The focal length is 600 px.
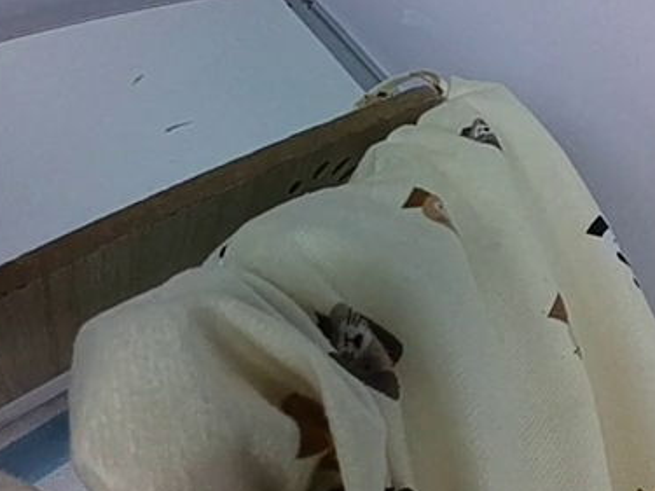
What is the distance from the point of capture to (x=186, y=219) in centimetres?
25.2

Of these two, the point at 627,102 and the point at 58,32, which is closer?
the point at 627,102

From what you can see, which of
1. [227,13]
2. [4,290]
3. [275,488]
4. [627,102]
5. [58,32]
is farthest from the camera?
[227,13]

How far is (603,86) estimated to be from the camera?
1.398ft

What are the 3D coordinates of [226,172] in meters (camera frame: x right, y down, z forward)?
(-0.045, -0.032, 0.262)

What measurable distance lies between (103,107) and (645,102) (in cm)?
42.6

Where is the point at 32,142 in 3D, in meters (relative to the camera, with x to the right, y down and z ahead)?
(-0.225, -0.074, 0.415)

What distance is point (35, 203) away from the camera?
38.9cm

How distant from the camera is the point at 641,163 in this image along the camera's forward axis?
0.424 metres

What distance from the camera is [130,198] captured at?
417 millimetres

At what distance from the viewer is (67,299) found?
9.14 inches

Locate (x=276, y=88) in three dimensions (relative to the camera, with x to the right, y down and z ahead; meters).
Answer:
(-0.047, -0.141, 0.527)

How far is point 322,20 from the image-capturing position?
24.67 inches

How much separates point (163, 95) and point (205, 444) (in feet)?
1.447

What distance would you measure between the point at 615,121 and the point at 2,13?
21.01 inches

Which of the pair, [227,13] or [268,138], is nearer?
[268,138]

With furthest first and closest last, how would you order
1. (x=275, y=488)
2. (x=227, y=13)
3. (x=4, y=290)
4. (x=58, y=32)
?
(x=227, y=13), (x=58, y=32), (x=4, y=290), (x=275, y=488)

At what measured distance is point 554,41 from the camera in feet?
1.462

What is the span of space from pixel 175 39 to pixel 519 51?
0.311m

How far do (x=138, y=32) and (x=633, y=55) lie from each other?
0.427 meters

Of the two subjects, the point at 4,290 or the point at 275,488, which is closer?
the point at 275,488

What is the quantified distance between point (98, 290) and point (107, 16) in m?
0.398

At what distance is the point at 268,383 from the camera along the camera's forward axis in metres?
0.094
